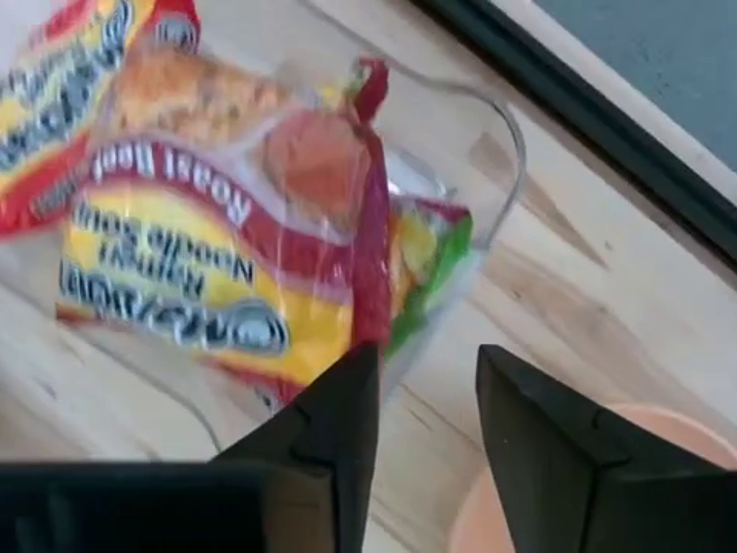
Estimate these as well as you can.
Which way to the colourful snack bag at pixel 31,143 from the tool tip, left or right?
left
how do i move the hand so it points straight at the ramen noodle soup packet at pixel 224,238, left/right and up/down
No need to be exact.
left by 0.06 m, then up by 0.01 m
how far forward must the claw go to be level with the ramen noodle soup packet at pixel 224,238
No need to be exact.
0.06 m
How far does the hand need to go straight ahead to be even with the colourful snack bag at pixel 31,143? No need to be exact.
0.11 m
In the robot's wrist image, does the tool tip move up or down to aim at the colourful snack bag at pixel 31,143?
up
